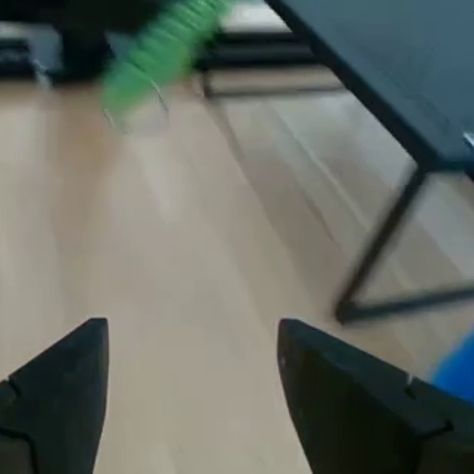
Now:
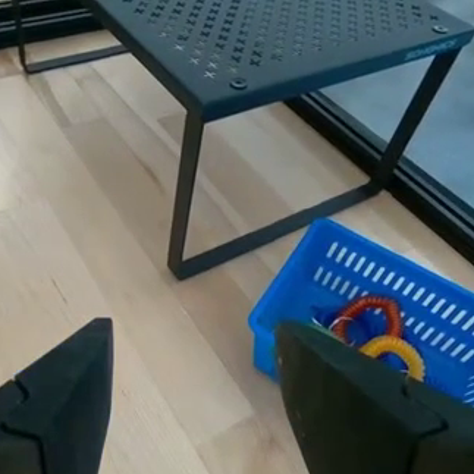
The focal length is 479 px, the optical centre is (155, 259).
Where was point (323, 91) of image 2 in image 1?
out of view
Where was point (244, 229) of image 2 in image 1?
[408, 285]
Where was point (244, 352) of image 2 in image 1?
hidden
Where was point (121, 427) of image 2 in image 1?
[271, 457]
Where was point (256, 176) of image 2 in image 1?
[427, 238]
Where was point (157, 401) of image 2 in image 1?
hidden
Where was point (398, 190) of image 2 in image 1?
out of view
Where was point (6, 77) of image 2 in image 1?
[188, 99]
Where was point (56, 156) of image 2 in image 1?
[228, 180]
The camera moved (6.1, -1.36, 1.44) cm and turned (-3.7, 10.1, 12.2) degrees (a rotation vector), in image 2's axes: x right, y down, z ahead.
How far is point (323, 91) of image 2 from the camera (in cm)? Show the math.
In image 1: out of view, so can't triangulate
Depth by eye ≈ 51.6 cm
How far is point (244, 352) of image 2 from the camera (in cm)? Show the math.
In image 1: hidden, so can't triangulate
Depth by eye ≈ 32.9 cm
